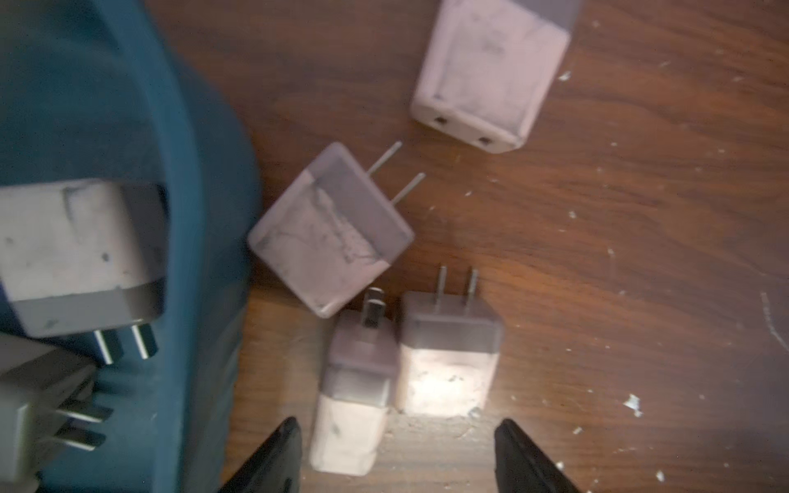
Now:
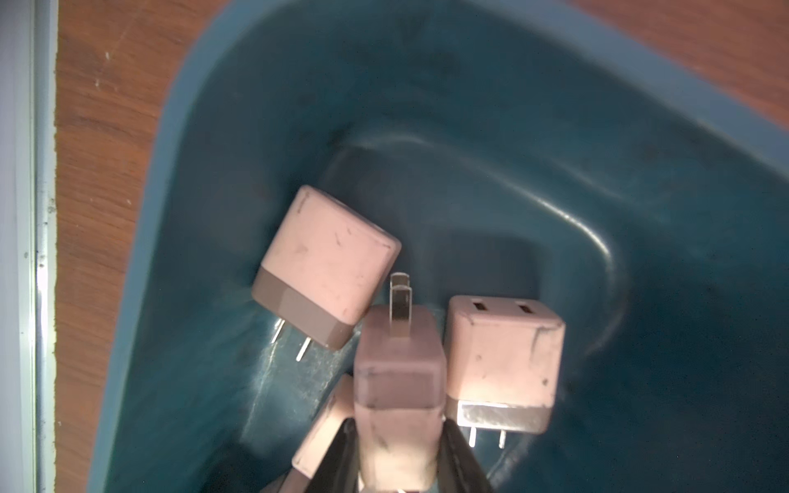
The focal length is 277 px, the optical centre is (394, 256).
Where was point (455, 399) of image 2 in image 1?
moved
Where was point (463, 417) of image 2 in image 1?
moved
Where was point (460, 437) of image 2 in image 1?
on the gripper
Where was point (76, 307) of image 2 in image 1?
out of view
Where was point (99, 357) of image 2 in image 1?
out of view
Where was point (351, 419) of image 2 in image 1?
on the gripper
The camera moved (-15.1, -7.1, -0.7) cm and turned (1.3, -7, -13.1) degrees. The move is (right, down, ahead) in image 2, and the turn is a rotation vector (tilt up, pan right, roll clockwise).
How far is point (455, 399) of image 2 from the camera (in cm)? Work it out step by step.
Same point in image 1: it moved, so can't triangulate
Depth ~ 10.7 cm
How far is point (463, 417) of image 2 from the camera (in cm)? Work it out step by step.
Same point in image 1: it moved, so can't triangulate
Depth ~ 10.8 cm
